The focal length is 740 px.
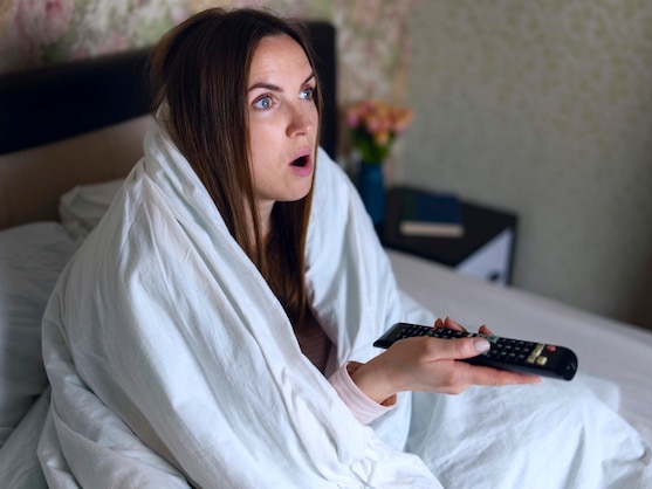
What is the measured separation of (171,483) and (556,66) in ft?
5.18

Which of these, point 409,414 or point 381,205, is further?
point 381,205

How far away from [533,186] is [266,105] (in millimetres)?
1346

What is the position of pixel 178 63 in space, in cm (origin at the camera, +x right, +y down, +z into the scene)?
(-19, -23, 96)

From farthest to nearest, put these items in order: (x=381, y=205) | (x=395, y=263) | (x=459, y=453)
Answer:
(x=381, y=205), (x=395, y=263), (x=459, y=453)

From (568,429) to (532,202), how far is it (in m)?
1.21

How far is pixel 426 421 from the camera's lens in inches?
43.9

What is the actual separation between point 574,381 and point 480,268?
3.09ft

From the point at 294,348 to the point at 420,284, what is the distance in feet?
2.54

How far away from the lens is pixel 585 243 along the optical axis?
2.09m

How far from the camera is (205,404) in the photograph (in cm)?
87

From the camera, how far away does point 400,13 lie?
220cm

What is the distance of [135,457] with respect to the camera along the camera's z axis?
2.89 feet

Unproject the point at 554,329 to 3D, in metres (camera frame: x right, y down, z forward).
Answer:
(0.45, 0.17, 1.46)

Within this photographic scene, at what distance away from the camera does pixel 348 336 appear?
3.81ft

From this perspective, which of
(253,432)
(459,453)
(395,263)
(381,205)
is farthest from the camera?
(381,205)

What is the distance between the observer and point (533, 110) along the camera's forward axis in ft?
6.78

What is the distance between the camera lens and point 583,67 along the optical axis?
1941mm

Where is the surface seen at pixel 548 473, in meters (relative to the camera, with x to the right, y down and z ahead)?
(0.31, 0.31, 1.01)

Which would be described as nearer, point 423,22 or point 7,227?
point 7,227

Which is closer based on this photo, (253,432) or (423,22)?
(253,432)

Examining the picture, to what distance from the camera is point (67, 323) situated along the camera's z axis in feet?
3.14

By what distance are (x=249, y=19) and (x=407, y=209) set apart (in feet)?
4.09
